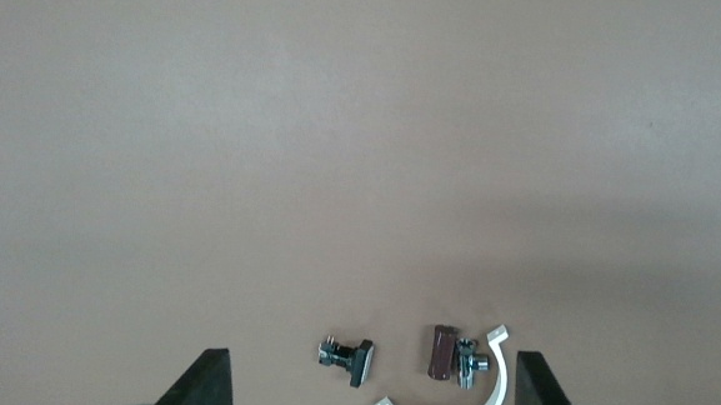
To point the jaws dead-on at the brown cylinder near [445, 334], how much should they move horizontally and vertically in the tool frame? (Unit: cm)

Go 6.0 cm right and 14.3 cm down.

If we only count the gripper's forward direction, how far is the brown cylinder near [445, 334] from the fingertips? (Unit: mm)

413 mm or so.

